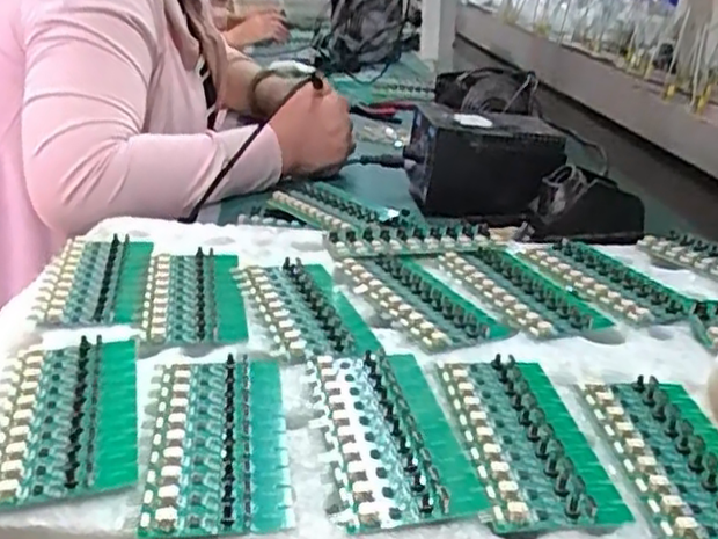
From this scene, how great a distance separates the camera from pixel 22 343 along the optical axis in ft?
1.573

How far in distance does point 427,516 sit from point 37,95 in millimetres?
616

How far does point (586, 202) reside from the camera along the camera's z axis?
27.63 inches

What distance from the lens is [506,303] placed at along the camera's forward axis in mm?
531

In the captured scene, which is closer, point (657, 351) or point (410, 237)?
point (657, 351)

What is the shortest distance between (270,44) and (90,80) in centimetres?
119.4

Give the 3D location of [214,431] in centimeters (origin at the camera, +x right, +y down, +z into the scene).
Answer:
(-7.0, 7.9, 38.9)

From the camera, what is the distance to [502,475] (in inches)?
14.10

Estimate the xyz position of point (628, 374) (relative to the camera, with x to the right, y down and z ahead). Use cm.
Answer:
(15.4, 6.0, 44.8)

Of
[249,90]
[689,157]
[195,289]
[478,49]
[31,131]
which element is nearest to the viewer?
[195,289]

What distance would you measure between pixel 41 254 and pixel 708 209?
2.486 ft

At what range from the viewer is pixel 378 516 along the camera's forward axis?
0.332m

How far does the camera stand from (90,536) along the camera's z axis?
0.329m

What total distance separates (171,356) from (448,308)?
181mm

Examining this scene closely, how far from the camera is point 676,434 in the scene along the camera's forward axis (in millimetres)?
392

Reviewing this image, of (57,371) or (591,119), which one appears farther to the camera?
(591,119)

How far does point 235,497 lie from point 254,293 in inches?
8.28

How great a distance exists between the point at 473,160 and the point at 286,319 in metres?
0.366

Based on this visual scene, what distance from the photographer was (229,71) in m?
1.206

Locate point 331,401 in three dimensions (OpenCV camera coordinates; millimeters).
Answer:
(-14, 69, 413)

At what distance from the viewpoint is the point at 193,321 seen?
19.62 inches

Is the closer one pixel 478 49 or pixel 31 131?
pixel 31 131

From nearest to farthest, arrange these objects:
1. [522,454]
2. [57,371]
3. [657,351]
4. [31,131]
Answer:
[522,454]
[57,371]
[657,351]
[31,131]
